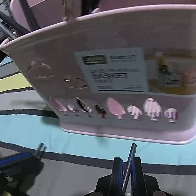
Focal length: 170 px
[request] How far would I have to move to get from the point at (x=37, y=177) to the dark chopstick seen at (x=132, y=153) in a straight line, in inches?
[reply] 3.9 in
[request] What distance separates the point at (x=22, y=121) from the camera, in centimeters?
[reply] 21.2 cm
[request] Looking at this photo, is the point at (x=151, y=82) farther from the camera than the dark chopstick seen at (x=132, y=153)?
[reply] no
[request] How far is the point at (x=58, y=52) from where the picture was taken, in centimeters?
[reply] 9.4 cm
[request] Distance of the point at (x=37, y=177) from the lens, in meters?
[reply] 0.147 m
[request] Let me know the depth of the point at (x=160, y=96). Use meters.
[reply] 0.096 m
